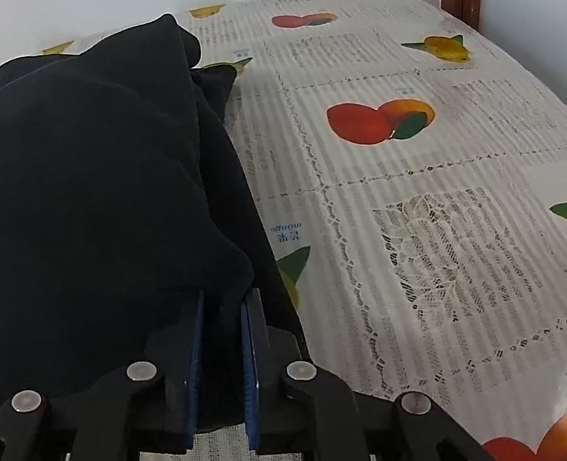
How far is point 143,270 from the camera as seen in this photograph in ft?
0.38

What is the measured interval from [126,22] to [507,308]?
1.994ft

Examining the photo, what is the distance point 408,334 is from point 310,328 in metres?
0.04

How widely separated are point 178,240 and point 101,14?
21.59 inches

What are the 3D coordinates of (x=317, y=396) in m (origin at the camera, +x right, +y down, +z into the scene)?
(0.008, 0.034, 0.073)

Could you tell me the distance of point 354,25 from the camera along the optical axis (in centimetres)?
39.3

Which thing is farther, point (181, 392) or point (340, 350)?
point (340, 350)

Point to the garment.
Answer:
(56, 228)

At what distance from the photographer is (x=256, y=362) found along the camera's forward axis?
0.09 m

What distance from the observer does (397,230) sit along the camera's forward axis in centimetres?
19.7

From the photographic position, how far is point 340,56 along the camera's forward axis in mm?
335

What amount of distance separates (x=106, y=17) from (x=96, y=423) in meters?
0.61

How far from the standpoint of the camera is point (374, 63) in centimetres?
32.3

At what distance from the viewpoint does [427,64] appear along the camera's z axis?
0.32m

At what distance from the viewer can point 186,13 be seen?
0.49 meters

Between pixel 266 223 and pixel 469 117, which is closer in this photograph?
pixel 266 223

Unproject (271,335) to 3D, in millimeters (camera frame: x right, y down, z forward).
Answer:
(-3, 27, 95)

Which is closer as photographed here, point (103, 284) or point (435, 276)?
point (103, 284)
